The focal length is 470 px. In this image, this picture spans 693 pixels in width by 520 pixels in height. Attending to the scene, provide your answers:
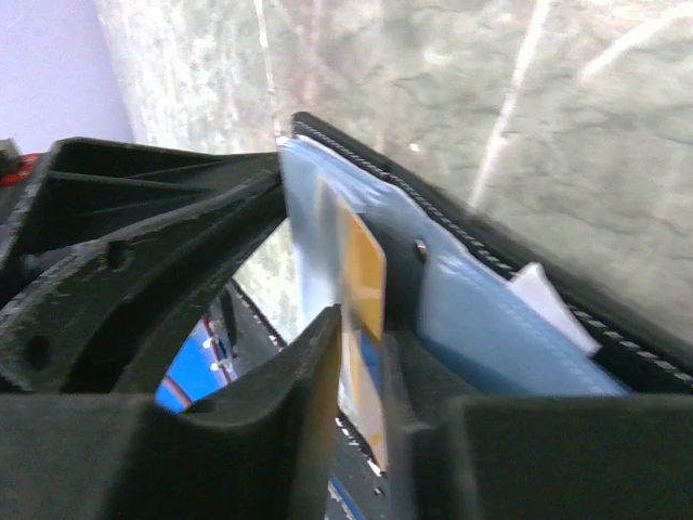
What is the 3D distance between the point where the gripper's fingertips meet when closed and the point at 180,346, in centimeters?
6.2

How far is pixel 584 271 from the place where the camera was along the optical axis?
0.284 feet

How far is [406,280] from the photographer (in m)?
0.124

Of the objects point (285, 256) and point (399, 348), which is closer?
point (399, 348)

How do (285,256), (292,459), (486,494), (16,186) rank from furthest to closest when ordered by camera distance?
(285,256) > (16,186) > (292,459) > (486,494)

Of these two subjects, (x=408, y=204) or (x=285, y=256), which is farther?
(x=285, y=256)

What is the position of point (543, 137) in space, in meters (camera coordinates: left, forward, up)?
(-0.037, 0.086, 0.023)

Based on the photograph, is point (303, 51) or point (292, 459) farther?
point (303, 51)

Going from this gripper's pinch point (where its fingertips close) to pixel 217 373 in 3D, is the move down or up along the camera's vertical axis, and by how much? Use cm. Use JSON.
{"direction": "down", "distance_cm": 11.5}

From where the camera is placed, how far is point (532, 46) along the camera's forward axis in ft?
0.268

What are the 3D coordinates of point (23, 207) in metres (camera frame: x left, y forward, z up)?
(0.088, 0.134, 0.014)

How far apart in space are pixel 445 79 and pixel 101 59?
641 mm

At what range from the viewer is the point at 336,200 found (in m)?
0.140

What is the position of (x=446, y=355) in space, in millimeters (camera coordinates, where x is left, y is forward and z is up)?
(-25, 116, -24)

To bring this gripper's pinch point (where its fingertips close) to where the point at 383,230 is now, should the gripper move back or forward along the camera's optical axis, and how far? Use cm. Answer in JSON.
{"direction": "back", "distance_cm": 2.1}

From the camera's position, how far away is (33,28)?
566 millimetres

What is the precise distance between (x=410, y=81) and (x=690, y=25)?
0.063 m

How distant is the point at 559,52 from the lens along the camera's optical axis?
0.254ft

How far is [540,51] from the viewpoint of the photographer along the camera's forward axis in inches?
3.17

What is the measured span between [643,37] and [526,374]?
63mm

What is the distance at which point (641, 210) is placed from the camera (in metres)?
0.073

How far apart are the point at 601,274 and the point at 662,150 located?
25mm

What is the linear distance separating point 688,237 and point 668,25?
0.031 m

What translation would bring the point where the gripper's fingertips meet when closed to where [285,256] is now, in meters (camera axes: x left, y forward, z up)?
(0.035, 0.092, 0.020)

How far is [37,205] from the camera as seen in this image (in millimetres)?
138

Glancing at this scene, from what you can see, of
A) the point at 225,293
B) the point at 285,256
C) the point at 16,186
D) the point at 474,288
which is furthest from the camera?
the point at 225,293

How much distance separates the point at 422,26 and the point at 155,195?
0.103m
